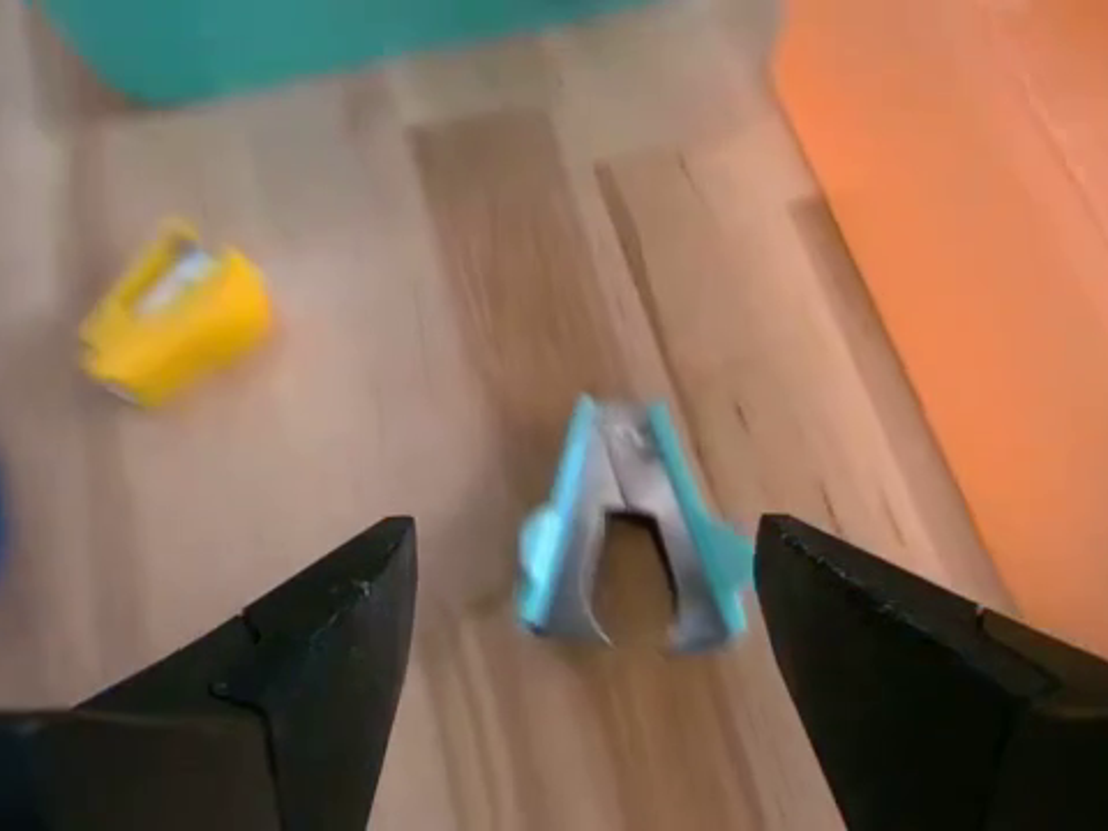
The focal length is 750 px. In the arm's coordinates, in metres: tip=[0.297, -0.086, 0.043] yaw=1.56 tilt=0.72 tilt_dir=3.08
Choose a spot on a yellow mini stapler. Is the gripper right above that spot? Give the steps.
Yellow mini stapler: pixel (181, 315)
Going straight down, the gripper lands at: (570, 581)
Offset right in the image ~ -0.082 m
Offset up in the image ~ 0.054 m
Image right, in the arm's axes = (cos(yaw), sin(yaw)) = (cos(1.56), sin(1.56)) = (0.011, 1.000)
Image up, in the arm's axes = (-sin(yaw), cos(yaw)) = (-1.000, 0.011)
Move = offset right * image right + offset up * image up = -0.082 * (0.011, 1.000) + 0.054 * (-1.000, 0.011) = (-0.055, -0.081) m
Target = tip + move = (0.297, -0.086) + (-0.055, -0.081) = (0.242, -0.167) m
Distance to move = sqrt((-0.055)**2 + (-0.081)**2) = 0.098 m
Lined up (within 0.02 m)? 0.098 >= 0.02, so no
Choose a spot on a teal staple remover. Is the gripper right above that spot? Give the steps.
Teal staple remover: pixel (622, 469)
Going straight down, the gripper lands at: (570, 581)
Offset right in the image ~ 0.012 m
Offset up in the image ~ 0.025 m
Image right, in the arm's axes = (cos(yaw), sin(yaw)) = (cos(1.56), sin(1.56)) = (0.011, 1.000)
Image up, in the arm's axes = (-sin(yaw), cos(yaw)) = (-1.000, 0.011)
Move = offset right * image right + offset up * image up = 0.012 * (0.011, 1.000) + 0.025 * (-1.000, 0.011) = (-0.025, 0.012) m
Target = tip + move = (0.297, -0.086) + (-0.025, 0.012) = (0.272, -0.074) m
Distance to move = sqrt((-0.025)**2 + 0.012**2) = 0.028 m
Lined up (within 0.02 m)? 0.028 >= 0.02, so no
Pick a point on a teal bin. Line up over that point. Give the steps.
Teal bin: pixel (176, 49)
Going straight down, the gripper lands at: (570, 581)
Offset right in the image ~ -0.094 m
Offset up in the image ~ 0.125 m
Image right, in the arm's axes = (cos(yaw), sin(yaw)) = (cos(1.56), sin(1.56)) = (0.011, 1.000)
Image up, in the arm's axes = (-sin(yaw), cos(yaw)) = (-1.000, 0.011)
Move = offset right * image right + offset up * image up = -0.094 * (0.011, 1.000) + 0.125 * (-1.000, 0.011) = (-0.126, -0.093) m
Target = tip + move = (0.297, -0.086) + (-0.126, -0.093) = (0.171, -0.179) m
Distance to move = sqrt((-0.126)**2 + (-0.093)**2) = 0.157 m
Already lined up (within 0.02 m)? 0.157 >= 0.02, so no
